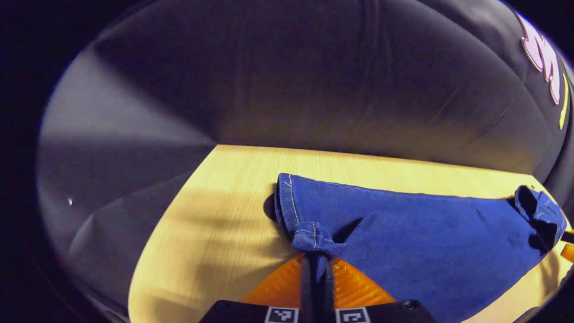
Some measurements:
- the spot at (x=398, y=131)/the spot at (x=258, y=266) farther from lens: spot at (x=398, y=131)
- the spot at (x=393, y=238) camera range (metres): 0.156
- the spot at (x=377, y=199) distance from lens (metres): 0.200
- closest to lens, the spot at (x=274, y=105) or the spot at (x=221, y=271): spot at (x=221, y=271)
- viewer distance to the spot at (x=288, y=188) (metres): 0.201
